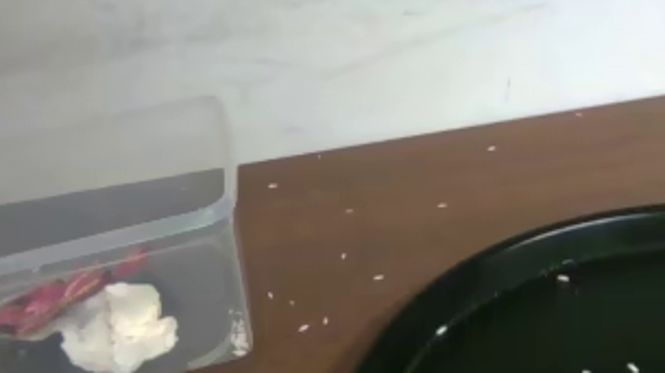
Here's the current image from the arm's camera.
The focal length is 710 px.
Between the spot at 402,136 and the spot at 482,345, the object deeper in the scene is the spot at 402,136.
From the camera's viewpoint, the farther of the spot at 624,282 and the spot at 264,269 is the spot at 264,269.
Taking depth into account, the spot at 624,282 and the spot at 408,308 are 118 mm apart.
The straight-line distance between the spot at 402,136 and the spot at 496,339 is 303 mm.
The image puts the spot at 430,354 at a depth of 347 mm.
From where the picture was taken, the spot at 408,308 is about 362 mm away.
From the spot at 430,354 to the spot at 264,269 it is 142 mm.
